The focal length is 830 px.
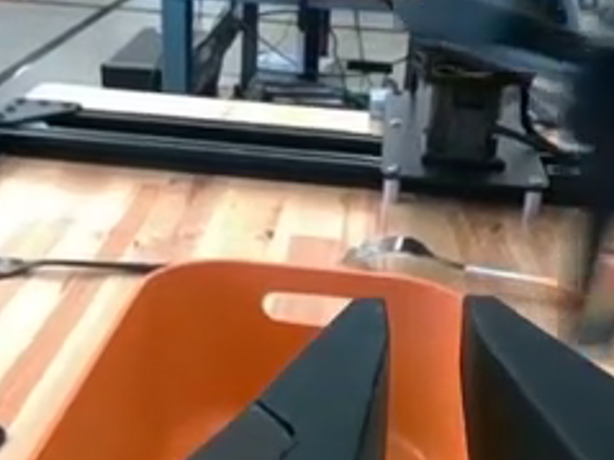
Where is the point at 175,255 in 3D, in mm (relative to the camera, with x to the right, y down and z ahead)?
(-82, 16, 534)

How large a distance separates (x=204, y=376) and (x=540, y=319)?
0.210 m

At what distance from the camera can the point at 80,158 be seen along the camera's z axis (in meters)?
0.660

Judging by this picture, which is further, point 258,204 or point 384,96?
point 384,96

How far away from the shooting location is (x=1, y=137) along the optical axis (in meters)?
0.659

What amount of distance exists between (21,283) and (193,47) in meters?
1.344

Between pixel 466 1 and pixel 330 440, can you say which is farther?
pixel 466 1

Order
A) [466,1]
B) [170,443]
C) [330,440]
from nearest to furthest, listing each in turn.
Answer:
[330,440]
[466,1]
[170,443]

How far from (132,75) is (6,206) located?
5.037 feet

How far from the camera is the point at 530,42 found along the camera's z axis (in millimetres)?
260

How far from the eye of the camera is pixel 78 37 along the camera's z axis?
13.613 feet

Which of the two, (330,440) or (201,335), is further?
(201,335)

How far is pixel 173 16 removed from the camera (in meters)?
1.693

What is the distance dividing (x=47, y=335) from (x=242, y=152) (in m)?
0.251

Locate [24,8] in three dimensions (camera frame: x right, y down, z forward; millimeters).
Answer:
(-1556, -1225, 4640)

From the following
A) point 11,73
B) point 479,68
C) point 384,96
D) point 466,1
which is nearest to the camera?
point 466,1

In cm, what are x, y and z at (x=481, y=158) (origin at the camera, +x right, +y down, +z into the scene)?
(13.5, -5.6, 63.3)

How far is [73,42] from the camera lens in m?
4.111

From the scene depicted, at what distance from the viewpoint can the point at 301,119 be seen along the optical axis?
743 mm

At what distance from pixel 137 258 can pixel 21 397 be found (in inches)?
5.49

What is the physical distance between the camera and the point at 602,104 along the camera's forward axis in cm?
24.0

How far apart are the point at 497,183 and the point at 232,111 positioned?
0.261 m

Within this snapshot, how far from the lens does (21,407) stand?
39.9cm
